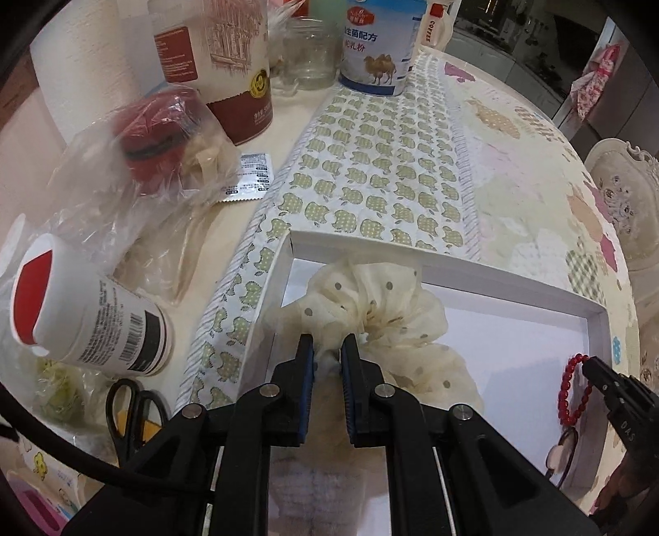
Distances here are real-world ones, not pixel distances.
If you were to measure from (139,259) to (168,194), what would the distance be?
0.053 m

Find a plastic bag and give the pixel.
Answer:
[136, 165]

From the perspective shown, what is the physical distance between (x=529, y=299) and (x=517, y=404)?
0.086 meters

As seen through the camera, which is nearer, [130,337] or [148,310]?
[130,337]

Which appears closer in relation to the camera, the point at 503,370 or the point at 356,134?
the point at 503,370

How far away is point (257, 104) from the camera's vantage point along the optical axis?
197mm

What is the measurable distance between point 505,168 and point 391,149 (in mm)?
163

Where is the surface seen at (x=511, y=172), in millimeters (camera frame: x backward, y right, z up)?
(-245, 235, 135)

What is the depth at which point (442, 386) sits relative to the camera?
0.112m

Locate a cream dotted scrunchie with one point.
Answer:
(371, 297)

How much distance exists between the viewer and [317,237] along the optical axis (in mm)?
147

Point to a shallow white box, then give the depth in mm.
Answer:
(515,289), 156 mm

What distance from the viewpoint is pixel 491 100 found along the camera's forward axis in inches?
13.65

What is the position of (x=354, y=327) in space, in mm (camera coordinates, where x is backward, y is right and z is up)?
(-115, 12, -23)

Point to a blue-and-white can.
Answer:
(377, 45)

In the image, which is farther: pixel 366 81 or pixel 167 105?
pixel 366 81

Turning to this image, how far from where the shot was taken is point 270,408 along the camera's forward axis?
0.070 meters

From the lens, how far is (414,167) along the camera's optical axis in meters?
0.221

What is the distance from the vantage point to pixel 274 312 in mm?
145

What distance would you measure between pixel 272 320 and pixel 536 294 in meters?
0.203

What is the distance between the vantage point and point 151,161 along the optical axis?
5.06 inches
